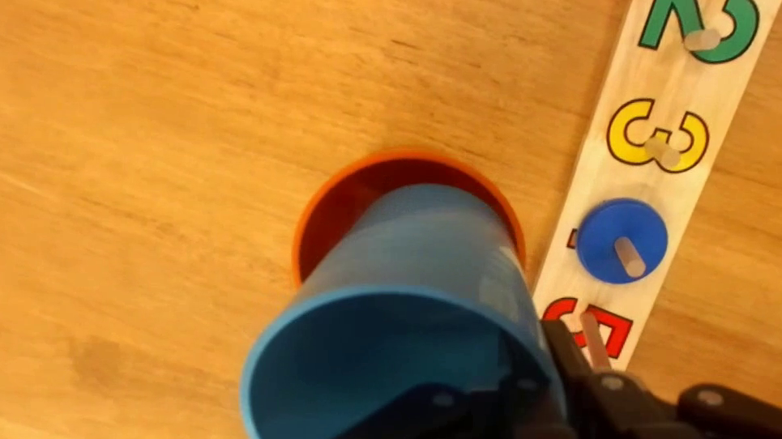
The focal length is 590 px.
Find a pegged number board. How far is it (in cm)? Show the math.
Pixel: (639, 185)
Opposite edges: (585, 136), (704, 186)
Span in pixels = sqrt((704 - 585)^2 + (186 - 136)^2) = 129 px
Real span: about 5.6 cm
Distance from the camera = focal length * real span / span in pixels = 590 * 5.6 / 129 = 25.6 cm
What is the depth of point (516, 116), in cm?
26.1
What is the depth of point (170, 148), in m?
0.284
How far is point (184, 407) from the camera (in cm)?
33.8
